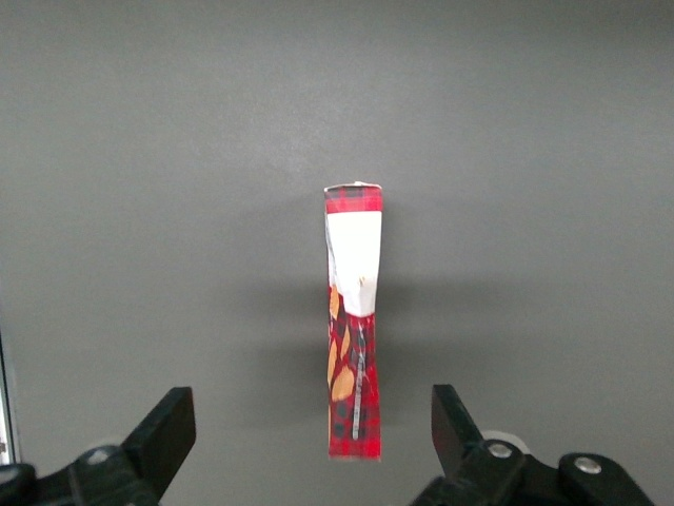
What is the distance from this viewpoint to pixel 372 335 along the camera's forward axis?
30.6 cm

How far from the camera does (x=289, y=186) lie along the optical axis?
0.39 m

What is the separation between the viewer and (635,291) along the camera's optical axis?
397 millimetres

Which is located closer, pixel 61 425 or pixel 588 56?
pixel 588 56

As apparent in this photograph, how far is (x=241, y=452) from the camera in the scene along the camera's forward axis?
428 mm

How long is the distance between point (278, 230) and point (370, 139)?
0.12 meters

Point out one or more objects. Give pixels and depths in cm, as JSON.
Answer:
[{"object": "red cookie box", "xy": [355, 328], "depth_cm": 30.2}]

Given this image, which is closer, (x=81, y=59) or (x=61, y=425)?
(x=81, y=59)

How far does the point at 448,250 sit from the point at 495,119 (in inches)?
5.08

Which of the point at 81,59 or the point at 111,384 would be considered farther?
the point at 111,384

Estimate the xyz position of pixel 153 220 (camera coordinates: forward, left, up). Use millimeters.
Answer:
(397, 182, 37)

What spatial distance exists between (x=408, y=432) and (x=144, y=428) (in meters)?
0.35

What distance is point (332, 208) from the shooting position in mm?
296

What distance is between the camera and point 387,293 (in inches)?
15.83

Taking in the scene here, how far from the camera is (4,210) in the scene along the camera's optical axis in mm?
398

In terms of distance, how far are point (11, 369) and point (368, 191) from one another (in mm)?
415

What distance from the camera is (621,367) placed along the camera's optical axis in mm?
407

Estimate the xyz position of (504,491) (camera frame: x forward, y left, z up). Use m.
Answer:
(0.088, -0.036, -0.051)
